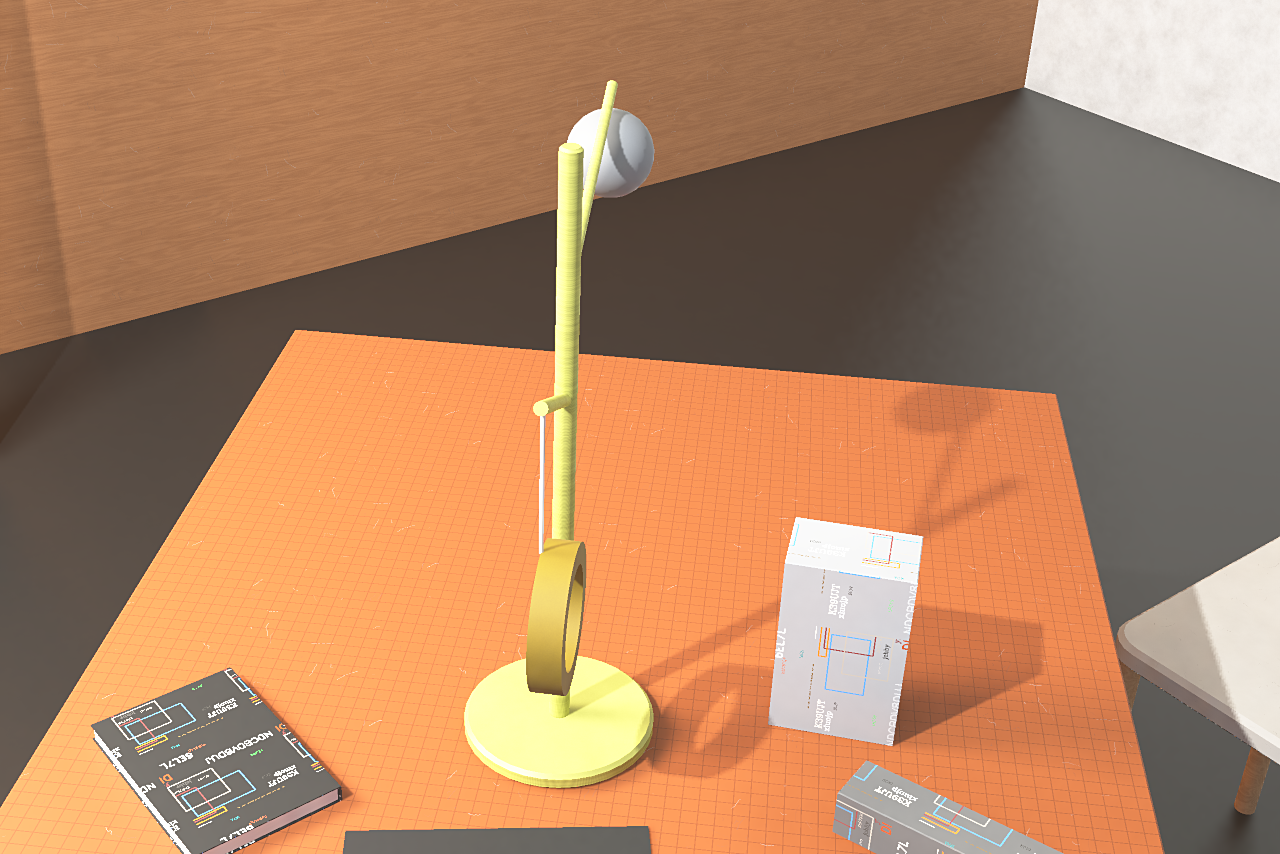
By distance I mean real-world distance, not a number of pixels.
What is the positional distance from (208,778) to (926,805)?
1.737 ft

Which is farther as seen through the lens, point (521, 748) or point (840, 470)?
point (840, 470)

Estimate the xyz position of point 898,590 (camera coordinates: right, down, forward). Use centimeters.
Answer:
(19.3, 12.2, 123.8)

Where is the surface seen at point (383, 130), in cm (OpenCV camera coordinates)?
(-54.9, -63.4, 354.0)

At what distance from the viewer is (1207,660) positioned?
1.795m

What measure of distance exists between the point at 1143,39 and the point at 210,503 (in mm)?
3589

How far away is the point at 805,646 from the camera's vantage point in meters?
1.282

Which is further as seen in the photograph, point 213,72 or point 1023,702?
point 213,72

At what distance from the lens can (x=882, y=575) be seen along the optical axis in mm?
1238

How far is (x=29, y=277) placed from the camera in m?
3.184

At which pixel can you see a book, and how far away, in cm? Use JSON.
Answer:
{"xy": [215, 765], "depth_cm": 124.2}

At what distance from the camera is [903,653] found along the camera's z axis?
1266 millimetres

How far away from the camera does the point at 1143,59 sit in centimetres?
450.1

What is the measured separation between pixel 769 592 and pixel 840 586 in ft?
0.789

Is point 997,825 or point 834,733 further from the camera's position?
point 834,733

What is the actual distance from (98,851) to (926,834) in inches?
23.24

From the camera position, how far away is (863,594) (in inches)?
49.09

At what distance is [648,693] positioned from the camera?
1.357 metres
